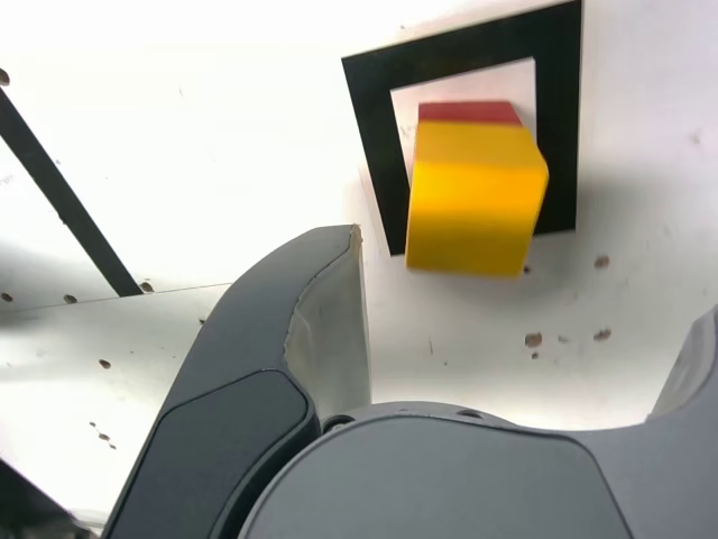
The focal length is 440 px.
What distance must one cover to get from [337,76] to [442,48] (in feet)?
0.154

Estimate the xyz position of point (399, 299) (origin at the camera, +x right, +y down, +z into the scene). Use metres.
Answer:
(0.027, 0.018, 0.267)

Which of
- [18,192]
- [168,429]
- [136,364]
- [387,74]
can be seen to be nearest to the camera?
[168,429]

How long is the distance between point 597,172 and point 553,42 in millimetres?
64

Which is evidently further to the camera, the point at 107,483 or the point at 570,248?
the point at 107,483

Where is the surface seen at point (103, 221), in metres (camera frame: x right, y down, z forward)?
(-0.151, -0.029, 0.260)

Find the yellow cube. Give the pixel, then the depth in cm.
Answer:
(476, 197), 13.2 cm

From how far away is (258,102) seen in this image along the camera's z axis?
206 mm

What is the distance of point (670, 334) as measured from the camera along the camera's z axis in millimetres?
256

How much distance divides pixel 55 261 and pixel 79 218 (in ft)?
0.150

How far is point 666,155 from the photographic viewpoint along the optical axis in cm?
19.7

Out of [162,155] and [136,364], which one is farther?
[136,364]

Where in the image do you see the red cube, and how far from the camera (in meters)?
[469,112], 0.181 meters

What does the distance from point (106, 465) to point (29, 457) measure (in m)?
0.087

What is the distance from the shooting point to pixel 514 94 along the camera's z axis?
190mm

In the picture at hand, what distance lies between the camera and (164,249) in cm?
26.7

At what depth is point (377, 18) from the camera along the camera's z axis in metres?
0.179

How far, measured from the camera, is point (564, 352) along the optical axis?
0.276 m

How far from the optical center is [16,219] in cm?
26.7
